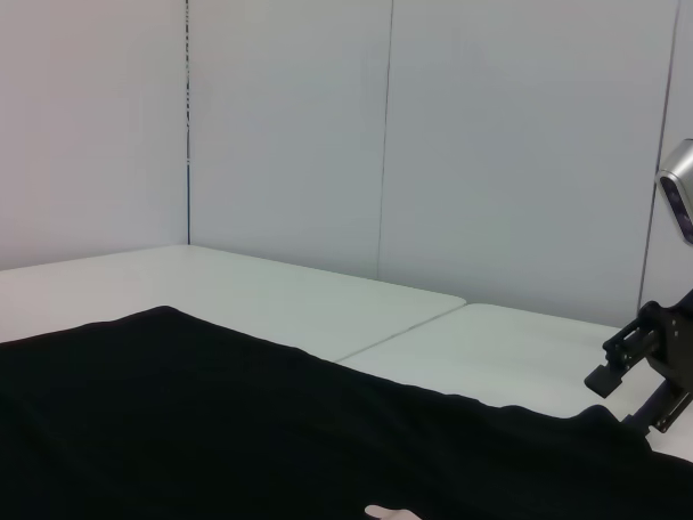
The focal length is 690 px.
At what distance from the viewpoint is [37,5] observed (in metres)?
1.005

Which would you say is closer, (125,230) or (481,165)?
(481,165)

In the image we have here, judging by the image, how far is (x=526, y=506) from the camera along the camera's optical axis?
0.446 metres

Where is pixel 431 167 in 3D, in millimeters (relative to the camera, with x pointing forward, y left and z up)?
(1029, -125, 137)

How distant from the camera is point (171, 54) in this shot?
3.874 feet

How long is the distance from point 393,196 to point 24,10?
1.953 ft

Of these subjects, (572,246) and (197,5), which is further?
(197,5)

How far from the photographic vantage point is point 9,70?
0.995 metres

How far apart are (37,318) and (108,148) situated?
41.8cm

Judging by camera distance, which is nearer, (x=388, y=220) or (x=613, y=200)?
(x=613, y=200)

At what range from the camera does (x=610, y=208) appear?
2.974 ft

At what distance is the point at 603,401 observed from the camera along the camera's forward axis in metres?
0.636

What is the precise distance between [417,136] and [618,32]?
0.296m

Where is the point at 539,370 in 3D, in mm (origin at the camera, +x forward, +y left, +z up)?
(714, -197, -112)

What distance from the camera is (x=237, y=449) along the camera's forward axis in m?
0.503

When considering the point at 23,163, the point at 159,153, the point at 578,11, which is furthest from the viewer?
the point at 159,153

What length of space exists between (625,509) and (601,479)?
0.114 feet

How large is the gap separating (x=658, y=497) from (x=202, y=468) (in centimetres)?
30.3

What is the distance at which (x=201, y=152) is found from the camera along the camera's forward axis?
1227 millimetres

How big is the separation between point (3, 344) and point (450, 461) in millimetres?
459

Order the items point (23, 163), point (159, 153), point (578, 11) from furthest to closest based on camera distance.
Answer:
1. point (159, 153)
2. point (23, 163)
3. point (578, 11)

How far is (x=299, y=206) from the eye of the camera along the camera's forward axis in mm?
1157

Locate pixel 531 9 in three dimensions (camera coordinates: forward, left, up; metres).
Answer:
(0.919, -0.241, 0.326)
